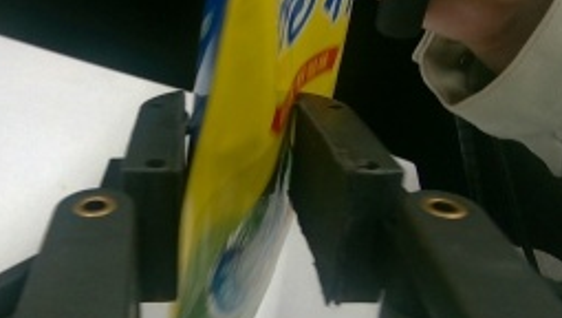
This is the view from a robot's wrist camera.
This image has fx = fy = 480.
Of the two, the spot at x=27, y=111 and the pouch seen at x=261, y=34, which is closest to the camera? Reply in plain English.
It's the pouch seen at x=261, y=34.
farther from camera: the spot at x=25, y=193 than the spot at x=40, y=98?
nope
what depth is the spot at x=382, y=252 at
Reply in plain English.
Maybe 8.6cm.
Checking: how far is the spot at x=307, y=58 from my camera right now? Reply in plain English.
11.0cm, roughly.
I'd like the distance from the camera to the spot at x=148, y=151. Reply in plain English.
Its depth is about 8.6cm.
